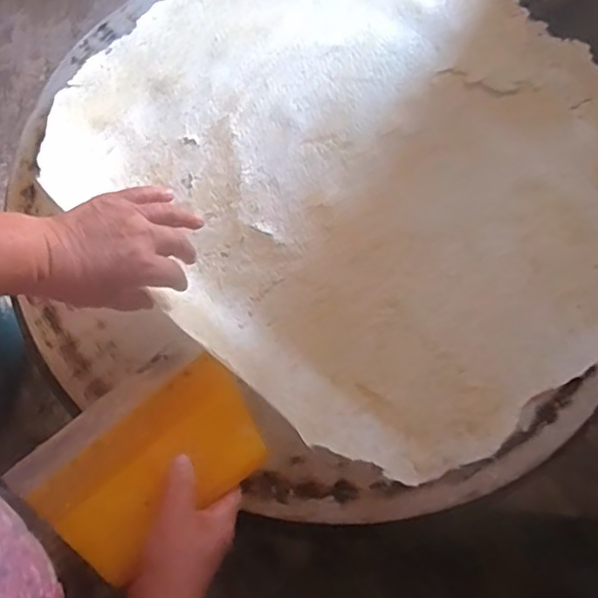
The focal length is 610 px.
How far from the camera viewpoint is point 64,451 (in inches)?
18.69

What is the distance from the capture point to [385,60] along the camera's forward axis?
0.684 meters

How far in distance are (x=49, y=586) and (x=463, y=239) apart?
467mm

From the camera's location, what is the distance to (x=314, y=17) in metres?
0.688

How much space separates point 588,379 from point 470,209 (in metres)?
0.186

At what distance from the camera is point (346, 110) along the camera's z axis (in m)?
0.657

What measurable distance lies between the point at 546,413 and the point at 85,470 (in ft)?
1.331

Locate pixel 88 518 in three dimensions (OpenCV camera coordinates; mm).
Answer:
(-161, 166, 454)

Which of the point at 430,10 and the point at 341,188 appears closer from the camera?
the point at 341,188

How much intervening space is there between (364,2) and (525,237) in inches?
12.57

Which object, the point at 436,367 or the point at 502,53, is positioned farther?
the point at 502,53

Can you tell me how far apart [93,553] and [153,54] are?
1.676 feet

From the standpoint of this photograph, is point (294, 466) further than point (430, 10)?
No

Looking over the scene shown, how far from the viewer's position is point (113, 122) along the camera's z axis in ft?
2.042

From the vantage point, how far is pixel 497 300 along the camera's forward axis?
2.023 feet

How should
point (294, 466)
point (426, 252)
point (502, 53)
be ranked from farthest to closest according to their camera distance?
point (502, 53) > point (426, 252) > point (294, 466)

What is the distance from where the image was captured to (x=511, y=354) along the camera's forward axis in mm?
603

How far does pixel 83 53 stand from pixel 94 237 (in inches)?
13.67

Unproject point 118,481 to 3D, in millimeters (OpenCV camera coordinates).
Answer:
(-142, 142, 468)

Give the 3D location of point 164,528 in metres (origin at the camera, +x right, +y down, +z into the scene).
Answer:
(-0.096, 0.160, 0.429)

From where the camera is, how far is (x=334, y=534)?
126.2cm

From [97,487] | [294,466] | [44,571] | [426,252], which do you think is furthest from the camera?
[426,252]

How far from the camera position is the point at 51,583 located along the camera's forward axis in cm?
40.0
